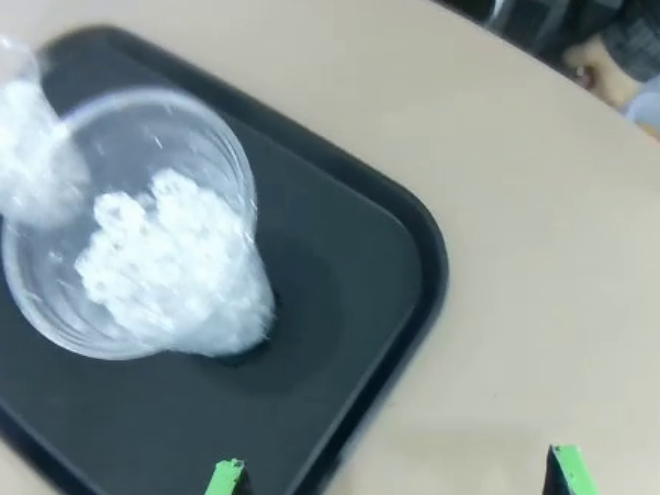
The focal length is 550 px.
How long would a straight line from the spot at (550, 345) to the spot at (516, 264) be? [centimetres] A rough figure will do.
5cm
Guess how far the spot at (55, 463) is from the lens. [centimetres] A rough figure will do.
28cm
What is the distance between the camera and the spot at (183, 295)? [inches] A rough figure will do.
7in
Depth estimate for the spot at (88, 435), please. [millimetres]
289mm
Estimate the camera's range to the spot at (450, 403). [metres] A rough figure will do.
0.29m
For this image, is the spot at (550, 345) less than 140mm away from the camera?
no
